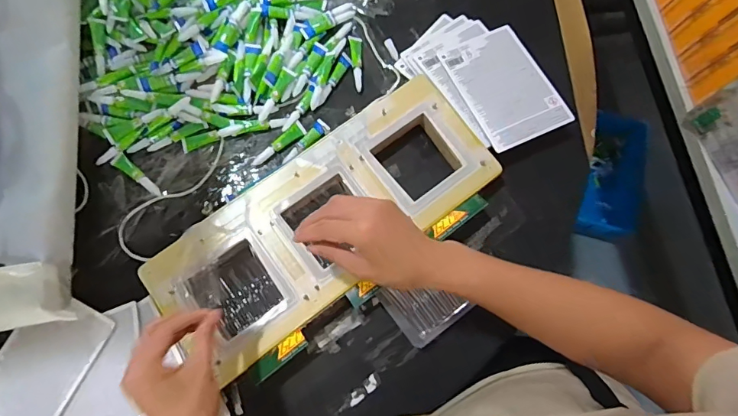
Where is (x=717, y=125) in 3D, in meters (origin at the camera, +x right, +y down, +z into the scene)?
(0.453, -0.107, 0.578)

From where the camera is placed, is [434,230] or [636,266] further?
[636,266]

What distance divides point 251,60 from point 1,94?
280 mm

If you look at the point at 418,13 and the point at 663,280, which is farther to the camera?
the point at 663,280

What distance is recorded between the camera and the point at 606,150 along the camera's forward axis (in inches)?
54.69

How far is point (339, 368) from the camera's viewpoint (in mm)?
533

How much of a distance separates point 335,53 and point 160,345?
421 millimetres

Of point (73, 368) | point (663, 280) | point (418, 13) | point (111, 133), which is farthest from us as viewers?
point (663, 280)

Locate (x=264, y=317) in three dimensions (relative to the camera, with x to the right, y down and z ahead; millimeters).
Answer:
(-119, 125, 508)

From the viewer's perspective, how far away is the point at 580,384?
447mm

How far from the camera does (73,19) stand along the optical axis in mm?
564

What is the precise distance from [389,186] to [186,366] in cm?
29.4

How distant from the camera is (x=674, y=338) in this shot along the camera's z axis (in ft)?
1.164

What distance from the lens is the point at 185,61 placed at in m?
0.581

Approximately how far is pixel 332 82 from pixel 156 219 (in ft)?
0.953

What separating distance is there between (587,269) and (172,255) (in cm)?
117.4

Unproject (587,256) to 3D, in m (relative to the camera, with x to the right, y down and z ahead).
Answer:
(0.646, 0.143, 1.312)

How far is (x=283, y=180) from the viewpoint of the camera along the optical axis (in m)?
0.542

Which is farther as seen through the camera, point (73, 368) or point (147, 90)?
point (147, 90)

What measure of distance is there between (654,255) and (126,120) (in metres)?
1.343

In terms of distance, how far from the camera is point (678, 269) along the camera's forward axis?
114.5 centimetres

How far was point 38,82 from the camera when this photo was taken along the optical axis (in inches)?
20.19

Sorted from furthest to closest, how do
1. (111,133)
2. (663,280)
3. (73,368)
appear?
(663,280), (111,133), (73,368)
